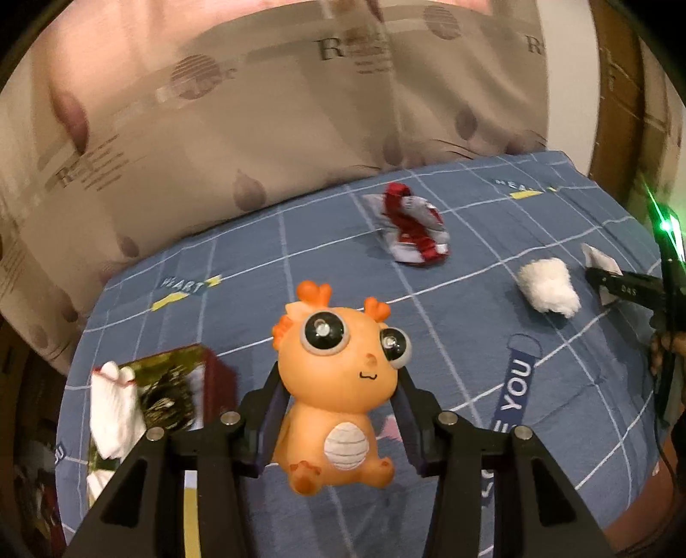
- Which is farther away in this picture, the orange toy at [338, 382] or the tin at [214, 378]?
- the tin
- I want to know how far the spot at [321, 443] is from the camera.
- around 8.6 cm
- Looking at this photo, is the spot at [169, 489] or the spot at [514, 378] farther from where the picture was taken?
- the spot at [514, 378]
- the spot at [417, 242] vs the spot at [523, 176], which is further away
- the spot at [523, 176]
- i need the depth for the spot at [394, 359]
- around 9.8 cm
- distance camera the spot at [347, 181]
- around 45.6 cm
